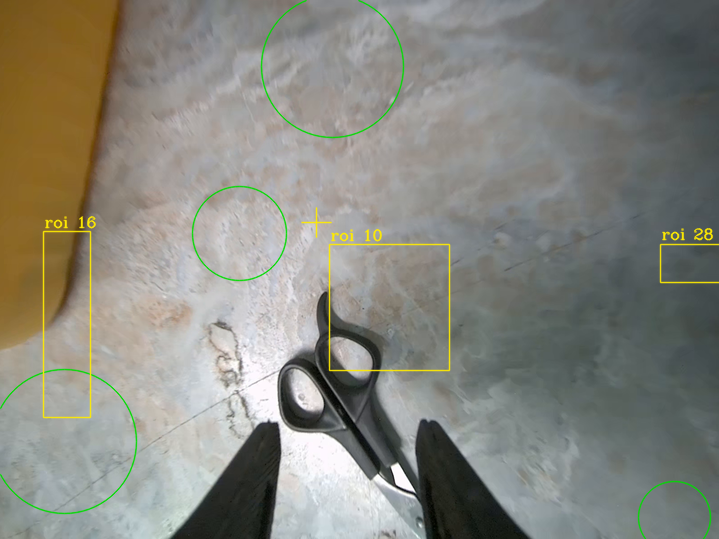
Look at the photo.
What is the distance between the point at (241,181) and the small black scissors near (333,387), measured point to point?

Close to 10.0 cm.

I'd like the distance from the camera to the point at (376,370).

13.6 cm from the camera.

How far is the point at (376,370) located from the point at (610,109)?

Approximately 13.4 cm.

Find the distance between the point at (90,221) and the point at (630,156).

About 25.1 cm apart.

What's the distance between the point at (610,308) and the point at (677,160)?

Roughly 5.7 cm.

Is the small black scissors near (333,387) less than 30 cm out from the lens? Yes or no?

Yes

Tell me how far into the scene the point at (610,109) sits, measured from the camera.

Maybe 12.2 cm.

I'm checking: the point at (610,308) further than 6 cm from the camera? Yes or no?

Yes

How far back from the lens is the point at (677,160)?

12.1 cm.

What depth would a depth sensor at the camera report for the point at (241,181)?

Roughly 14.0 cm from the viewpoint.

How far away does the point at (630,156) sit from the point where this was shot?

About 12.2 cm.

